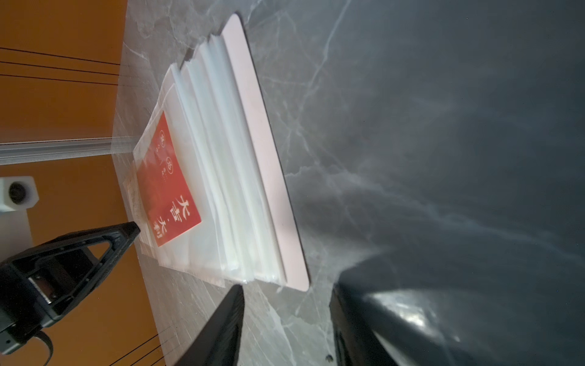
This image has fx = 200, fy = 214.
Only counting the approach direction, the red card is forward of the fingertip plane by twelve centimetres.
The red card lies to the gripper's left.
